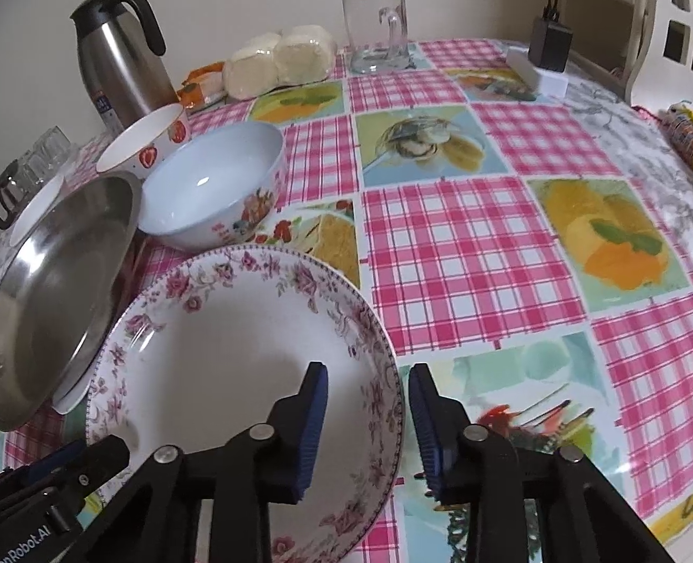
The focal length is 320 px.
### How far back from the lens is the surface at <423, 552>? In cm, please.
10.0 cm

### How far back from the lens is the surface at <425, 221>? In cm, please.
20.3 cm

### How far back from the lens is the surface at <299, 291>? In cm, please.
17.2 cm

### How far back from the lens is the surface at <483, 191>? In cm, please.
20.9 cm

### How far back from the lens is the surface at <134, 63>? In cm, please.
30.6 cm

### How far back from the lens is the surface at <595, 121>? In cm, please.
25.2 cm

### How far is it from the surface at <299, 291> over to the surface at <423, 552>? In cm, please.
14.4 cm

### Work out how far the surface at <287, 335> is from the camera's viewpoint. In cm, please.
16.7 cm

